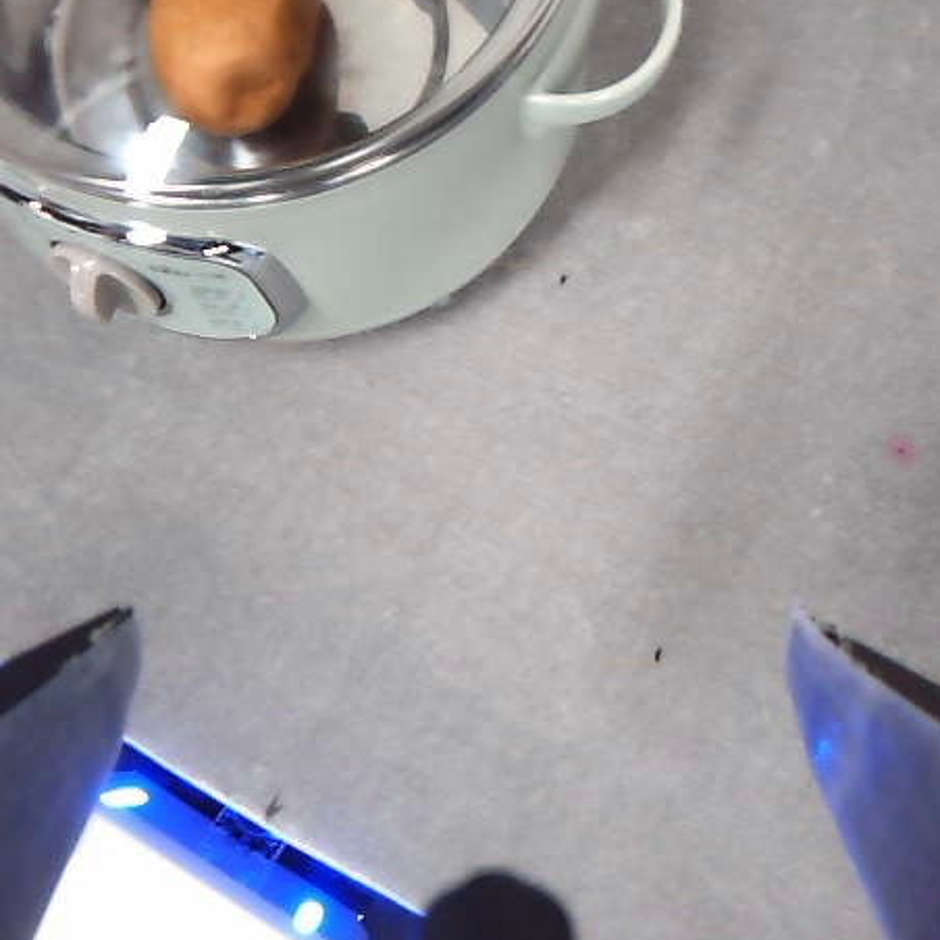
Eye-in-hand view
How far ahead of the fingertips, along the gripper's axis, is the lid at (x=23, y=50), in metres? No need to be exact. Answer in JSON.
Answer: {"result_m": 0.29}
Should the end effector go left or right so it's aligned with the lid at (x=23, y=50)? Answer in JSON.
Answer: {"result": "left"}
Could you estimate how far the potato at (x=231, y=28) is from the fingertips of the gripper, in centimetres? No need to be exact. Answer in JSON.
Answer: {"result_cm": 28}
